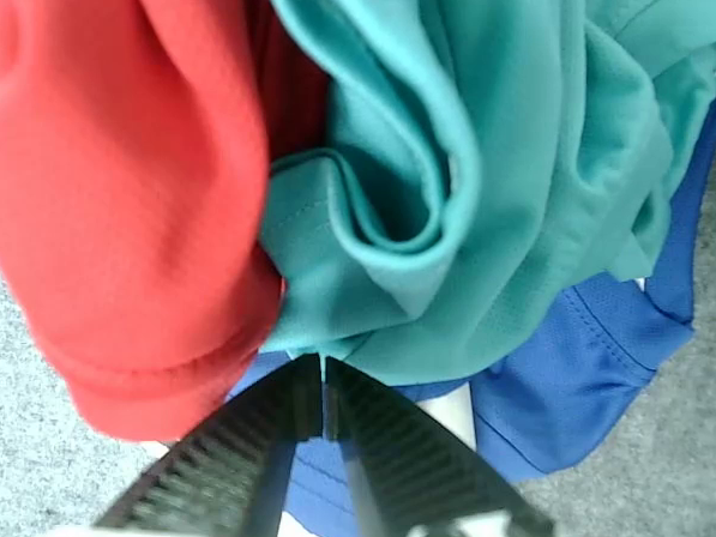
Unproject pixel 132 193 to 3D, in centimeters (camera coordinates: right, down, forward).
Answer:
(-2.8, -0.9, 6.8)

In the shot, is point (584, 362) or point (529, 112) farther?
point (584, 362)

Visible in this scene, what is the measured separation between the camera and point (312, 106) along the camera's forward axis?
0.107m

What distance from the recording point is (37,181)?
65 mm

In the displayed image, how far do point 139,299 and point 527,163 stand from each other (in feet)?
0.250

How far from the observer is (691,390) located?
0.692ft

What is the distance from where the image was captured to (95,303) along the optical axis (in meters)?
0.075

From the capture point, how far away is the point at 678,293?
0.660 feet

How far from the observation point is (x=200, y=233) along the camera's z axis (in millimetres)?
77

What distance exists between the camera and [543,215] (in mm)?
121

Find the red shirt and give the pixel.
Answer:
(112, 169)

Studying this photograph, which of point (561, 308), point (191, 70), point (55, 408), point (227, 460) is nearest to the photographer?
point (191, 70)

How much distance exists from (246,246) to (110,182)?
0.85 inches

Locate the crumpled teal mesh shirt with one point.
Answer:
[485, 169]

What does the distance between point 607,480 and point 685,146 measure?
13.3 cm

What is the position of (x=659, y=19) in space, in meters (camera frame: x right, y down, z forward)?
(0.085, -0.070, 0.156)

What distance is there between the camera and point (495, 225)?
114 mm

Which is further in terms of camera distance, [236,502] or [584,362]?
[584,362]

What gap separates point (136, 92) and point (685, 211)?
7.68 inches
